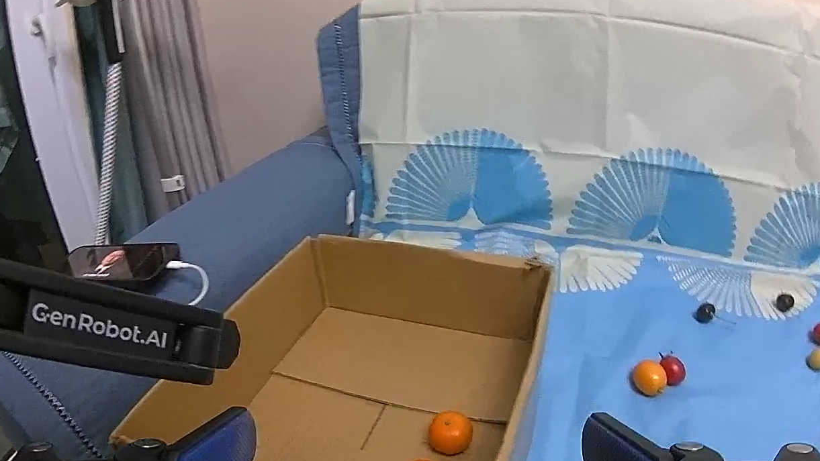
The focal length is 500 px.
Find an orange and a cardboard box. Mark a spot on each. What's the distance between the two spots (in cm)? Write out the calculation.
Orange: pixel (452, 429), depth: about 43.2 cm
Cardboard box: pixel (362, 338), depth: about 58.5 cm
Gap in the image plane: about 11.6 cm
Depth gap = 58.5 - 43.2 = 15.3 cm
Straight-line distance = sqrt(gap in the image plane^2 + depth gap^2) = sqrt(11.6^2 + 15.3^2) = 19.2 cm
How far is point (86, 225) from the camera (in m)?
1.06
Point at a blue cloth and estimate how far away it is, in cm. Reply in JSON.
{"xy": [236, 229], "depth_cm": 59.7}
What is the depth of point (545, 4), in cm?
65.5
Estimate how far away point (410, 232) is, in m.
0.84
